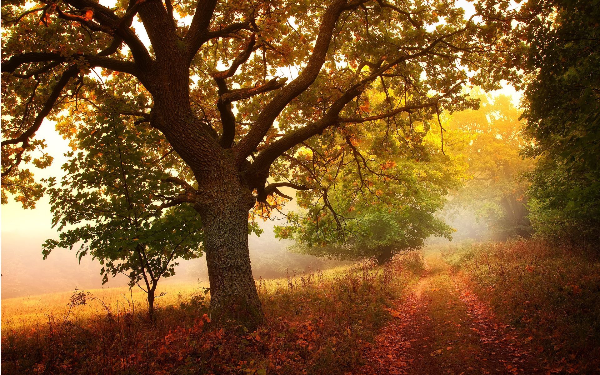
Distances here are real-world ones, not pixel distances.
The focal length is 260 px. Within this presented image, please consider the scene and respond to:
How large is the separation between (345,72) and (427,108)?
9.49 ft

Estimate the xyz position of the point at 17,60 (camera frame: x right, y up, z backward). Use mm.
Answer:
(-5563, 2497, -5148)

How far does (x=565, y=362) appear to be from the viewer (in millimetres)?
4195

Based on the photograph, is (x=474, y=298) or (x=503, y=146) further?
(x=503, y=146)

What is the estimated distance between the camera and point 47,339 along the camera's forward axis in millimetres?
4484

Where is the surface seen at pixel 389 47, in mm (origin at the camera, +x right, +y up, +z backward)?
(2525, 3938, -7359)

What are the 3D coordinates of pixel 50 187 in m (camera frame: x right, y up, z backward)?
(-5.08, 0.00, -5.34)

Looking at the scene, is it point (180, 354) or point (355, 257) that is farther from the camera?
point (355, 257)

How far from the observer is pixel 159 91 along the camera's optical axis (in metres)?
5.72

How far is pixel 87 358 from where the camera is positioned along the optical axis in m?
3.61

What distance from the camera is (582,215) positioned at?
1095 cm

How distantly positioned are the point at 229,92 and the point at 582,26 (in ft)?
25.6

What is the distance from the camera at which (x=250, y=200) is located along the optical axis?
6.33 metres

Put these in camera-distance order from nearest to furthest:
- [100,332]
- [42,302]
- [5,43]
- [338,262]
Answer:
[100,332]
[5,43]
[42,302]
[338,262]

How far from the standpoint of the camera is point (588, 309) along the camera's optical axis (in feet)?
17.0

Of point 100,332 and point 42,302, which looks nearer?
point 100,332

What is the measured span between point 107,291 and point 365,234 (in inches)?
759

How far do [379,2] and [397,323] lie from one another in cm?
876

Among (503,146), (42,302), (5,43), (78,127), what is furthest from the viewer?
(503,146)

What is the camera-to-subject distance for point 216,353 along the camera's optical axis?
13.1 feet

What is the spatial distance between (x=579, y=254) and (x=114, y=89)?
17.6m

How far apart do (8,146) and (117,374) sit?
810cm

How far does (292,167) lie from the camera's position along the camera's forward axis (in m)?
9.70
